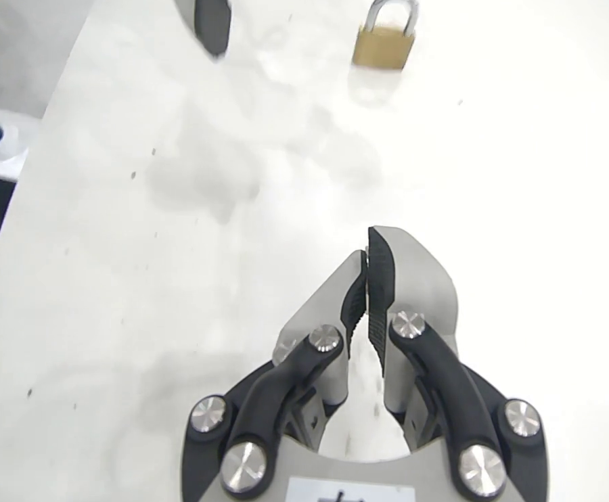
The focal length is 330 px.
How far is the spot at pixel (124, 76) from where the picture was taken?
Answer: 24.9 centimeters
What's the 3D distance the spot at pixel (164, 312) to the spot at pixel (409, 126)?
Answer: 21.9 centimeters
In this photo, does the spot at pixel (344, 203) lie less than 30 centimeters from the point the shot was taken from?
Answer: yes
